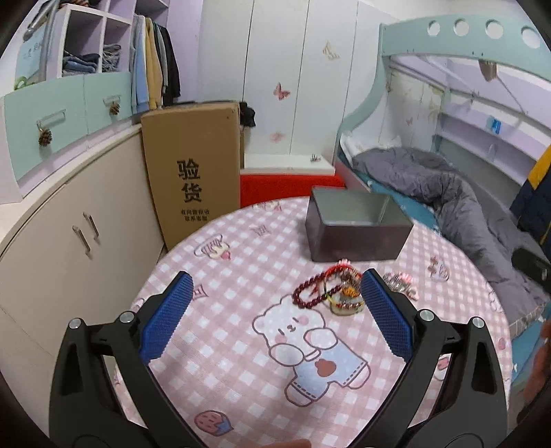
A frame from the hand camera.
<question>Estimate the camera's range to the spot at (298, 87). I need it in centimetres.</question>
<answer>137.6 cm.</answer>
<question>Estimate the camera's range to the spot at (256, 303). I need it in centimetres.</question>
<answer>22.8 cm.</answer>
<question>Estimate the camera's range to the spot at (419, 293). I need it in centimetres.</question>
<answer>23.9 cm.</answer>
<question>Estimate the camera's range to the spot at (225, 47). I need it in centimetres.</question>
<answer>112.4 cm.</answer>
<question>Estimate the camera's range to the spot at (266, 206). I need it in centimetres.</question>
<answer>39.5 cm.</answer>
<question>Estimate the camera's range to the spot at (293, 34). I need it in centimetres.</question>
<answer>113.1 cm.</answer>
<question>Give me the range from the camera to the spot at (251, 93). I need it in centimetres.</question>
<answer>136.0 cm.</answer>
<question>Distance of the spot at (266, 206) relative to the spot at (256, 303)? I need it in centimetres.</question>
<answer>20.3 cm.</answer>
